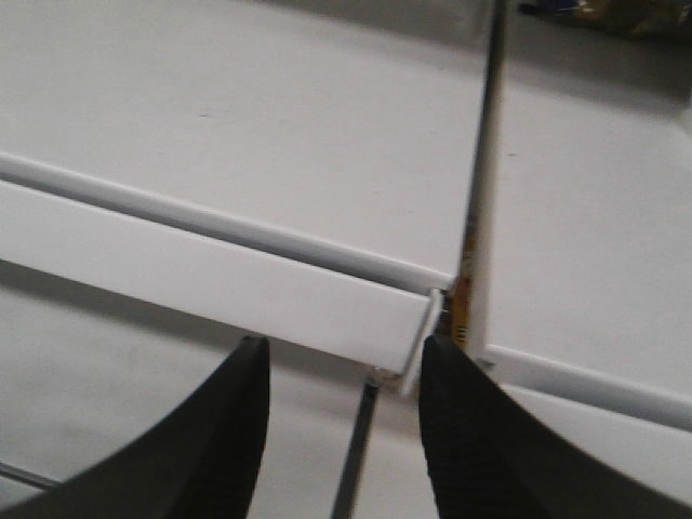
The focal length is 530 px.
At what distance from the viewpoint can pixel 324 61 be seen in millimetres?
258

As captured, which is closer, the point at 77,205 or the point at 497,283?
the point at 497,283

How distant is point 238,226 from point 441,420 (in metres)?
0.10

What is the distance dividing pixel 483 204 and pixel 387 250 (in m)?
0.06

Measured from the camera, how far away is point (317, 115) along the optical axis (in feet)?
0.73

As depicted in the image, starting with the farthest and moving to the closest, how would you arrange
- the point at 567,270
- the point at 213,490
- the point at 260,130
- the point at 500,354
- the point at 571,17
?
the point at 571,17
the point at 260,130
the point at 567,270
the point at 500,354
the point at 213,490

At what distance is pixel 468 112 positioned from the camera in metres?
0.24

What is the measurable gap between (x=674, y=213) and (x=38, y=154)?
23.5cm

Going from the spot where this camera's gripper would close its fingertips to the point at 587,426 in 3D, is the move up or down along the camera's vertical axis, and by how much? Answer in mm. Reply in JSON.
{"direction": "down", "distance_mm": 20}

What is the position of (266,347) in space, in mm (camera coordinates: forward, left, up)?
(116, 18, -22)

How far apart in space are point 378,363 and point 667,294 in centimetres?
9.6

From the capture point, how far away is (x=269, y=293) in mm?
179

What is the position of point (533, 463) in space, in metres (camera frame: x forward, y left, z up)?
(0.071, -0.024, -0.029)

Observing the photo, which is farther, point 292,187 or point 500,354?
point 292,187

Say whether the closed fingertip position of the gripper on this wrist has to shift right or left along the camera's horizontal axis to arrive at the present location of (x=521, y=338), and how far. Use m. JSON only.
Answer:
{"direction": "right", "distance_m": 0.049}

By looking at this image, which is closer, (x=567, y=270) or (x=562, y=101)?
(x=567, y=270)

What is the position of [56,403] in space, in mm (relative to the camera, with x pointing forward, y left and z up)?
(429, 234, -127)

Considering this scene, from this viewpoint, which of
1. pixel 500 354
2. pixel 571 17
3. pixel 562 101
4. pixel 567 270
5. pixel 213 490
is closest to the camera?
pixel 213 490

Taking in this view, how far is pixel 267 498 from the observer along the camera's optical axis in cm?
40.9

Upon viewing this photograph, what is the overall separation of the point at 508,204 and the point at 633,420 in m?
0.08

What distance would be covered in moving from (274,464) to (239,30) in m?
0.32

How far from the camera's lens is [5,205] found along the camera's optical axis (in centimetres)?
19.9

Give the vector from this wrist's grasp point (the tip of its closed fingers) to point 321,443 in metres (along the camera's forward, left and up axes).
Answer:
(0.286, 0.021, -0.121)

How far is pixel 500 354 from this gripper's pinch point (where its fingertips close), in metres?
0.05

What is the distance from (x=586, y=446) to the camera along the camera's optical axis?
0.15 m

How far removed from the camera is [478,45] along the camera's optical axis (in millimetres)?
299

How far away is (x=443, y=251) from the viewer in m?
0.18
